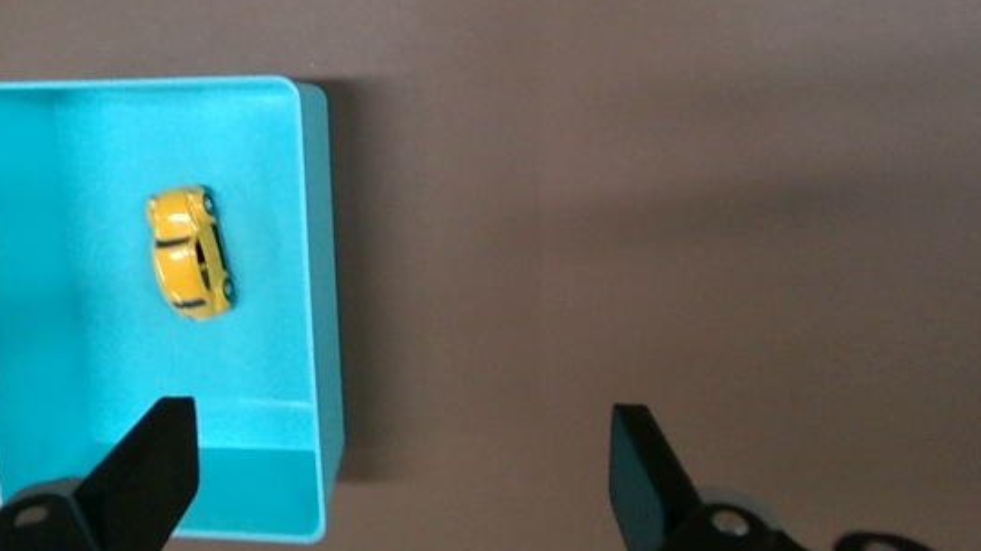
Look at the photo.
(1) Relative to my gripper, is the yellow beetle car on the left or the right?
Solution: left
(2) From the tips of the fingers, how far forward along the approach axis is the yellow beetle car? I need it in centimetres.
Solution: 36.1 centimeters
